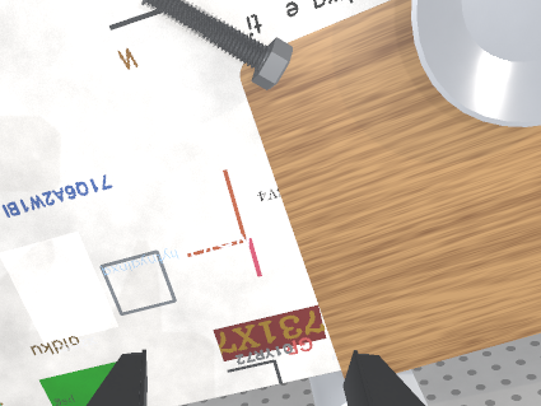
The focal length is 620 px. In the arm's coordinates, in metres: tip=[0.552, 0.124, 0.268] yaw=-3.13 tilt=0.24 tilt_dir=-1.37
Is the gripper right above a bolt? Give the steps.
Bolt: at (224, 37)
Where the gripper would land: (221, 78)
Gap right in the picture ≈ 0.000 m
Gap up in the picture ≈ 0.026 m
Picture right, in the arm's axes = (cos(yaw), sin(yaw)) = (cos(-3.13), sin(-3.13)) = (-1.000, -0.012)
Picture up, in the arm's axes = (-sin(yaw), cos(yaw)) = (0.012, -1.000)
Move = gap right * picture right + gap up * picture up = 0.000 * (-1.000, -0.012) + 0.026 * (0.012, -1.000) = (0.000, -0.026) m
New position = tip + move = (0.552, 0.124) + (0.000, -0.026) = (0.552, 0.098) m
Length of the move = sqrt(0.000^2 + (-0.026)^2) = 0.026 m
Lined up (within 0.02 m)? 0.026 >= 0.02, so no
